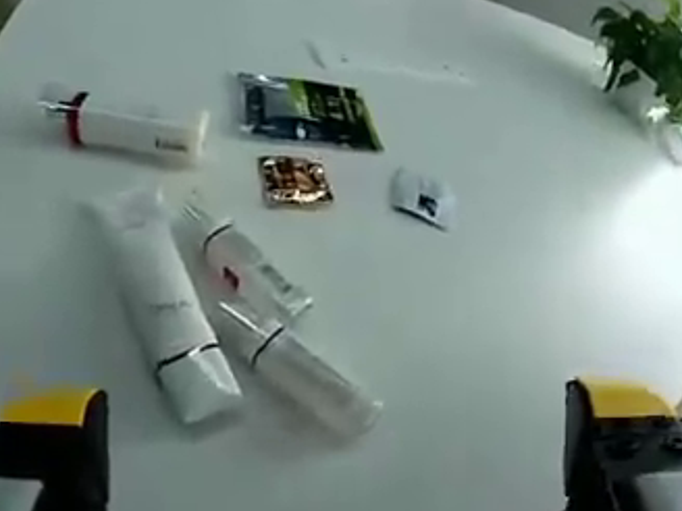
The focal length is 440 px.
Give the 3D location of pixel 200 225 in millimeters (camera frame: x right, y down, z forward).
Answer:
(-101, -20, 305)

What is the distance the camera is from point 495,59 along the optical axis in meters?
0.80

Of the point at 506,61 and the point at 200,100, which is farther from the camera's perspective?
the point at 506,61

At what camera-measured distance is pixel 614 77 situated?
87.8 centimetres

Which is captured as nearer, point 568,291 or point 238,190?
point 238,190

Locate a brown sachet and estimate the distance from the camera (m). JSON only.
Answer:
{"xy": [296, 181], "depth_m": 0.394}

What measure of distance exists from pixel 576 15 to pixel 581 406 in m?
3.04

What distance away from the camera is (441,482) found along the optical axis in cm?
26.5

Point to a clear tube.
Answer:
(302, 370)

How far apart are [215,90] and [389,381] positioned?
0.35 metres

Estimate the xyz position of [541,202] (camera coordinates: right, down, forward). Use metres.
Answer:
(0.252, -0.060, 0.508)

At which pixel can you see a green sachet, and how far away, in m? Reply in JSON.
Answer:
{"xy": [306, 111], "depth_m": 0.463}

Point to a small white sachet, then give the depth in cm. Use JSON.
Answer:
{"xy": [421, 200], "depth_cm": 43.0}

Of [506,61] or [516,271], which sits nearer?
[516,271]

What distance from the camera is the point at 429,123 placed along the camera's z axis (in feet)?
1.76

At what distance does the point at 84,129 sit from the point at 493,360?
398 millimetres

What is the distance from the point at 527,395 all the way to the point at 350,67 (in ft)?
1.54

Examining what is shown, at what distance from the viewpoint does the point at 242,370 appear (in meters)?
0.28

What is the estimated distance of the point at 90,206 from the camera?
0.31 m

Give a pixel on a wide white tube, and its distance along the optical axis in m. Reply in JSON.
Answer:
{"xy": [163, 306], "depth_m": 0.253}

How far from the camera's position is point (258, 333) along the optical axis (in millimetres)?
269

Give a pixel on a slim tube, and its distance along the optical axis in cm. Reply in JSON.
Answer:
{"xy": [244, 271], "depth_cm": 29.5}

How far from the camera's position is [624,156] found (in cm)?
72.6
